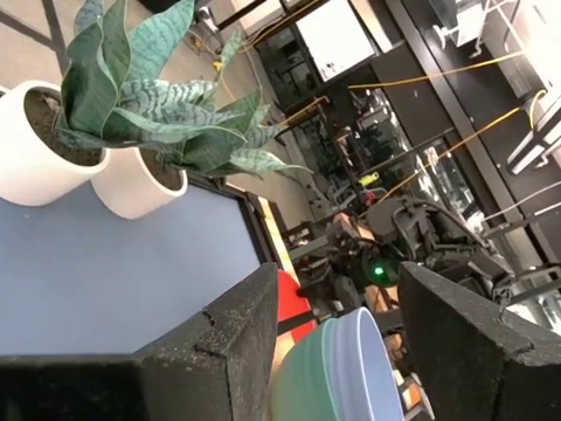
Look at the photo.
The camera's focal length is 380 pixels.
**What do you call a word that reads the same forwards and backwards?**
A palindrome

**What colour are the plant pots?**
The plant pots are white.

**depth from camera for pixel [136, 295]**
about 46.5 cm

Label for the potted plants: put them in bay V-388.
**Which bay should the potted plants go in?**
They should go in bay V-388.

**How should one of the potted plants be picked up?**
Hold the pot, keep it upright

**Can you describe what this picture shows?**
A dark gripper is around some nested bowl-like containers beside a table with potted leafy plants, with robotic equipment and cables in the background.

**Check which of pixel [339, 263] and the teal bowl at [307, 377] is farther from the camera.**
pixel [339, 263]

